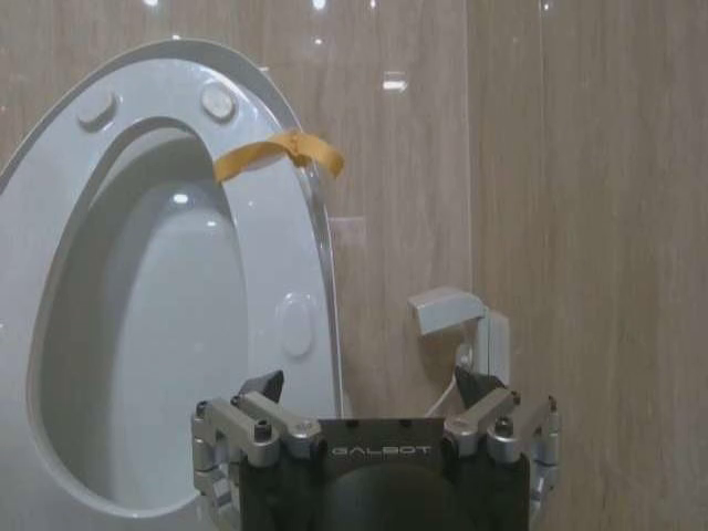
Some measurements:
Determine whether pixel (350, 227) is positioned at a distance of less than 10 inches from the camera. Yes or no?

No

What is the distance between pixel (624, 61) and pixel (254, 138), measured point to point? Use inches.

14.0 inches

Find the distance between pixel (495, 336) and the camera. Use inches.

21.7 inches

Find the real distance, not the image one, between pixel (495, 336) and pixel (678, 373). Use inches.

10.6 inches

